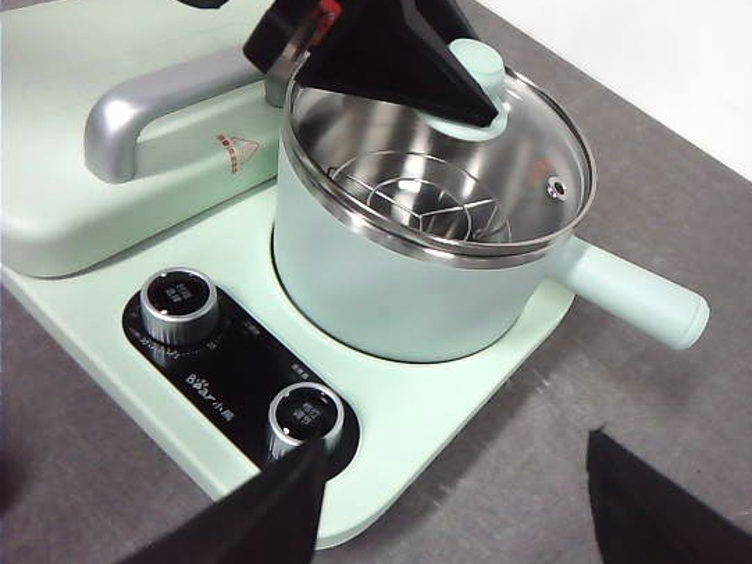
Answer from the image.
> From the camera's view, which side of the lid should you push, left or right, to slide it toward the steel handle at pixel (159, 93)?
Right
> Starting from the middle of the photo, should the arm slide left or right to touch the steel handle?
Left
